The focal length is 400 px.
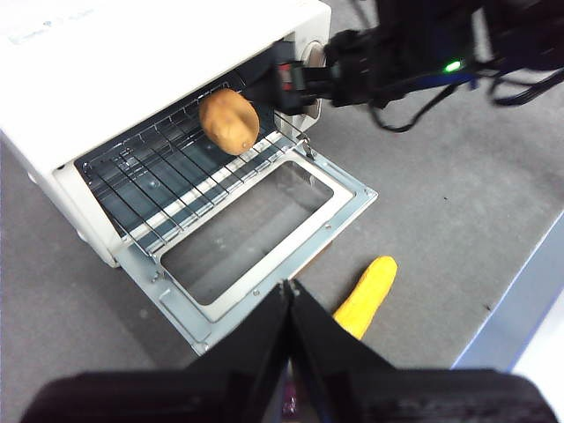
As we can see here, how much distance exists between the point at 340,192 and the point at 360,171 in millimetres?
85

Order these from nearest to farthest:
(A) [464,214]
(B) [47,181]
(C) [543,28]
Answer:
(C) [543,28] → (B) [47,181] → (A) [464,214]

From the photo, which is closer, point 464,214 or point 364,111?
point 464,214

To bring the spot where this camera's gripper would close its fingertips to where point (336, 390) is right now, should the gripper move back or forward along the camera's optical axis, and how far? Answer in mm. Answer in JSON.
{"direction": "back", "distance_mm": 62}

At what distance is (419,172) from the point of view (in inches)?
23.85

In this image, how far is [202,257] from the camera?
0.517m

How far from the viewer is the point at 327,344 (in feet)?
0.286

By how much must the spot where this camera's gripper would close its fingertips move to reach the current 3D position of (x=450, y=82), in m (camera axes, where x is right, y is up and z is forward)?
(0.138, 0.141, 0.221)

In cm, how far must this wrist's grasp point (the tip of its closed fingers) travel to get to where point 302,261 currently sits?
34.3

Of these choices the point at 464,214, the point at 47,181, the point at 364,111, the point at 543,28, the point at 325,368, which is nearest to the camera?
the point at 325,368

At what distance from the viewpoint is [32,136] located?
0.347 meters

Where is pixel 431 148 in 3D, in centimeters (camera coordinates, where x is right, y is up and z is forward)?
(22.6, 10.1, 63.4)

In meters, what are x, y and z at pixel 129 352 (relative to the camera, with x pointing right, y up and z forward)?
(-0.176, -0.157, 0.447)

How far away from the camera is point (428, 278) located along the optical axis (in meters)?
0.502

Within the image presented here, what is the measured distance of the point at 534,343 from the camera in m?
0.457

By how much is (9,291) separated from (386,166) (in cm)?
53.0

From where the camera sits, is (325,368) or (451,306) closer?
(325,368)

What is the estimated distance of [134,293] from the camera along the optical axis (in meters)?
0.488

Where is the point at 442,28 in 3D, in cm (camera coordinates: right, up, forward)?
(11.9, 14.2, 31.2)

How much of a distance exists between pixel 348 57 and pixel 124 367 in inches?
15.89

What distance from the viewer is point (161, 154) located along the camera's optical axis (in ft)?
1.893

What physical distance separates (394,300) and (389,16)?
313 millimetres

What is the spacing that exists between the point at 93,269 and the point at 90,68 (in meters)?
0.243

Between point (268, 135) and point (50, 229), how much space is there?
1.056 feet

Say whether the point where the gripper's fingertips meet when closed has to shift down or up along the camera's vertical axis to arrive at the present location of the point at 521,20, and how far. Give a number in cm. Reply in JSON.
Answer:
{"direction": "up", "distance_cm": 16.8}

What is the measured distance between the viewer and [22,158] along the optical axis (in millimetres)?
370

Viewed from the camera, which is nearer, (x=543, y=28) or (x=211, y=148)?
(x=543, y=28)
